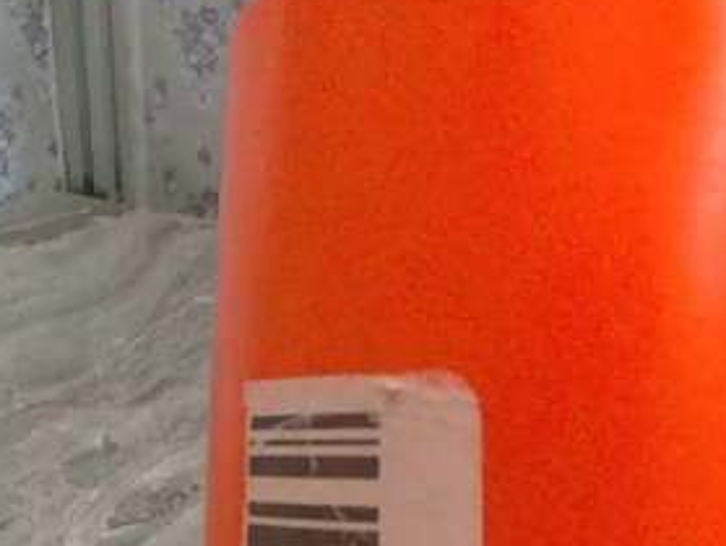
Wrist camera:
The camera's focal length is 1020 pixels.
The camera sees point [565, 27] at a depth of 2.2 inches.
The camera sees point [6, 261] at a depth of 24.4 inches.
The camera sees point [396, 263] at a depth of 2.3 inches.
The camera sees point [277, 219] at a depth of 2.6 inches.
